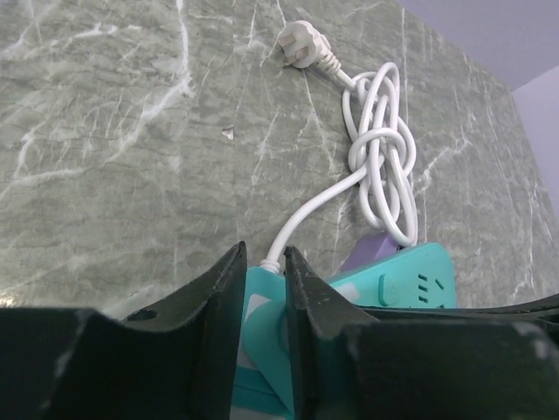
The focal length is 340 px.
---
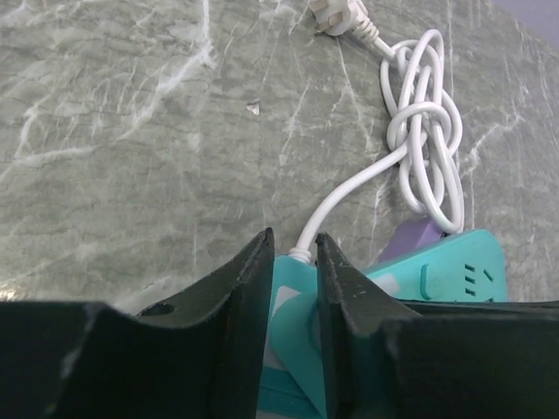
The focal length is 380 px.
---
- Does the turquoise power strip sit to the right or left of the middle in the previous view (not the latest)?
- Right.
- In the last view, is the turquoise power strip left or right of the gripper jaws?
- Right.
